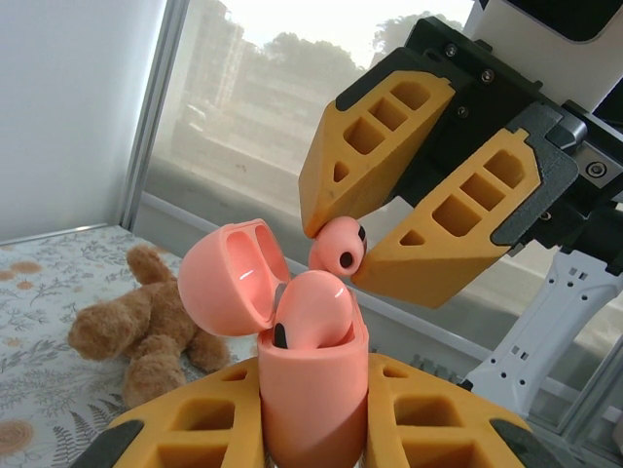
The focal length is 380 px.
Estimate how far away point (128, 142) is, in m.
0.87
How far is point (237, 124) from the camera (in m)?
0.86
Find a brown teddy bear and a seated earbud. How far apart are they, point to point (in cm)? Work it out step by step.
Brown teddy bear: at (146, 326), depth ≈ 46.9 cm
Seated earbud: at (314, 309), depth ≈ 7.0 cm
Offset in the image plane ≈ 22.2 cm
Depth offset = 46.9 - 7.0 = 39.9 cm
Distance = √(offset in the image plane² + depth offset²) = √(22.2² + 39.9²) = 45.7 cm
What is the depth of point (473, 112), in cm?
14.0
